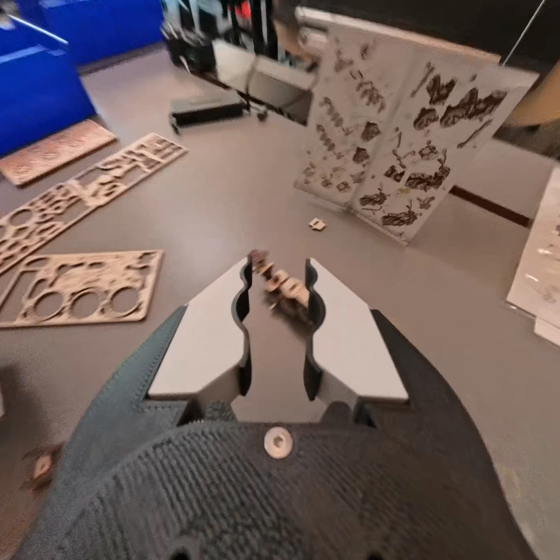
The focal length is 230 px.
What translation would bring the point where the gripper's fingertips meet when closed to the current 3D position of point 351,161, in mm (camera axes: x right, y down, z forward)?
(86, -127, 128)

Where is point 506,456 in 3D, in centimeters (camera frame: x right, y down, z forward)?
(17.9, 13.9, 18.6)

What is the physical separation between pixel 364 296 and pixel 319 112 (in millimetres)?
213

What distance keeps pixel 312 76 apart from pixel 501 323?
0.605 meters

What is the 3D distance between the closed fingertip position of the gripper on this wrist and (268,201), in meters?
0.208

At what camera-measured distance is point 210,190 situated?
1.145ft

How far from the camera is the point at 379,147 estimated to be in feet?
0.848

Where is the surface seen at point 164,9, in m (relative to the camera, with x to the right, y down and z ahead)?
(-0.365, -0.855, 0.743)

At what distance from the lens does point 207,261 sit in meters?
0.285

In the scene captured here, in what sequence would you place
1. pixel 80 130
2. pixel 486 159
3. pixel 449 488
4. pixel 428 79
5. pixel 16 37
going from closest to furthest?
pixel 449 488
pixel 428 79
pixel 486 159
pixel 80 130
pixel 16 37

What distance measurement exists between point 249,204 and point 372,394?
1.019 ft

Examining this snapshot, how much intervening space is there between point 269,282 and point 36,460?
24.1cm

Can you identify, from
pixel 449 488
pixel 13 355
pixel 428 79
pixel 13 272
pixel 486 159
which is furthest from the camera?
pixel 486 159

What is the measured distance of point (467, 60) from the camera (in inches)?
7.48

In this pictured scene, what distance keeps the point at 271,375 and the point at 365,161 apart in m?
0.258

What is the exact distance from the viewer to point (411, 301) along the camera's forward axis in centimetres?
25.4

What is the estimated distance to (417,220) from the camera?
0.270m

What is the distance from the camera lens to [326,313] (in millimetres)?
91

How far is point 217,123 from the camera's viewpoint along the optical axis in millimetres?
442

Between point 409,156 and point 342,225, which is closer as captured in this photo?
point 409,156

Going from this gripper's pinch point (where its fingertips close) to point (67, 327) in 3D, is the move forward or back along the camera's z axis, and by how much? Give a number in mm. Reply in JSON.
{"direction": "forward", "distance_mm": 94}

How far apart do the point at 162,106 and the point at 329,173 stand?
1.346 ft

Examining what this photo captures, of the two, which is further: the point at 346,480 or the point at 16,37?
the point at 16,37

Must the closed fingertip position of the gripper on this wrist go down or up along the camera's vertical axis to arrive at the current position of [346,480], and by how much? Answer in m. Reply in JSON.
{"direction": "down", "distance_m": 0.052}

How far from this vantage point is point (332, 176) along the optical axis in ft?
0.987

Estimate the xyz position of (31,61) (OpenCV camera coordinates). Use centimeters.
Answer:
(-38.3, -33.7, 36.2)

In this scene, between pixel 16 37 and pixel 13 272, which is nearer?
pixel 13 272
